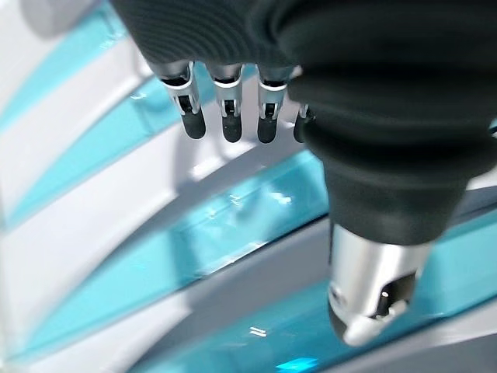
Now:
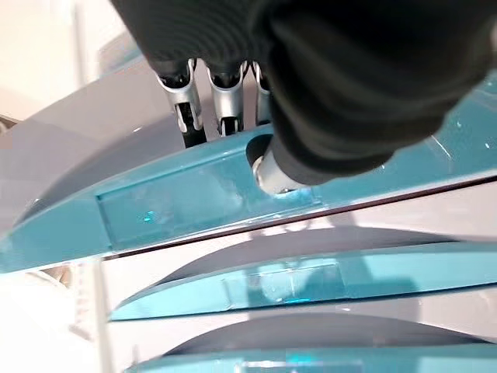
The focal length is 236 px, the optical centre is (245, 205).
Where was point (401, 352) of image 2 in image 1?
out of view
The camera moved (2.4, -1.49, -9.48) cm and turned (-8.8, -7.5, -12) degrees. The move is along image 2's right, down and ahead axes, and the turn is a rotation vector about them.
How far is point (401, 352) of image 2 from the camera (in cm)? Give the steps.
Same point in image 1: out of view, so can't triangulate
Depth: about 15.4 cm
